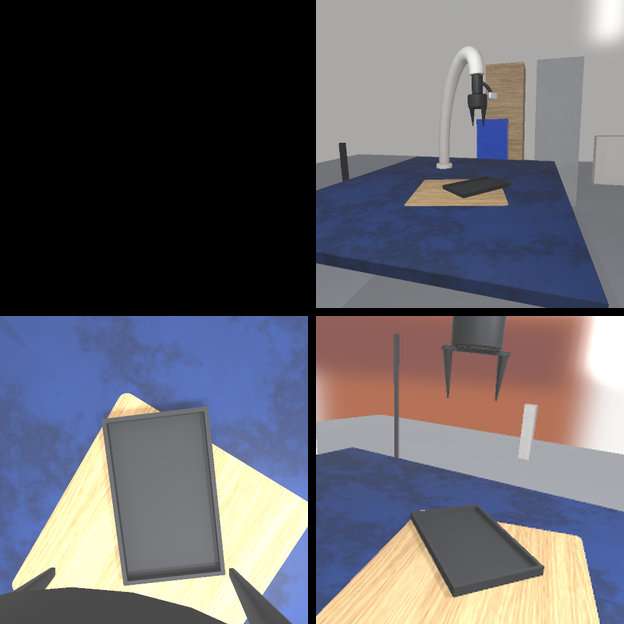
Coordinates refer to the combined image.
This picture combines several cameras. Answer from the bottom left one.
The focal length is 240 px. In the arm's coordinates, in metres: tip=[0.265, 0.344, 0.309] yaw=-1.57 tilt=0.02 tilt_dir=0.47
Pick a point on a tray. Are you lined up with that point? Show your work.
Tray: pixel (164, 495)
Going straight down, the gripper lands at: (159, 489)
Offset right in the picture ≈ 0.007 m
Offset up in the picture ≈ -0.009 m
Picture right, in the arm's axes = (cos(yaw), sin(yaw)) = (cos(-1.57), sin(-1.57)) = (0.001, -1.000)
Picture up, in the arm's axes = (-sin(yaw), cos(yaw)) = (1.000, 0.001)
Move = offset right · picture right + offset up · picture up = 0.007 · (0.001, -1.000) + (-0.009) · (1.000, 0.001) = (-0.009, -0.007) m
Target = tip + move = (0.265, 0.344) + (-0.009, -0.007) = (0.256, 0.337) m
Length of the move = √((-0.009)² + (-0.007)²) = 0.011 m
Lined up (within 0.02 m)? 0.011 < 0.02, so yes
